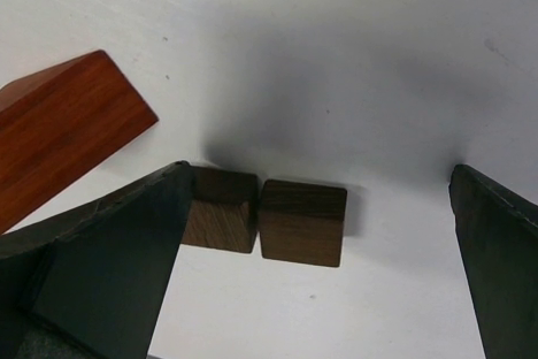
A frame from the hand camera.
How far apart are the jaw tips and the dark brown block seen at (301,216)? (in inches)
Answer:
0.7 inches
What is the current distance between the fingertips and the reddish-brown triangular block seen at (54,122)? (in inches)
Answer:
3.2 inches
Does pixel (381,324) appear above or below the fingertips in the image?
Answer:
below
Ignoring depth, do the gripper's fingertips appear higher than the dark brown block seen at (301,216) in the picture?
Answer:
yes
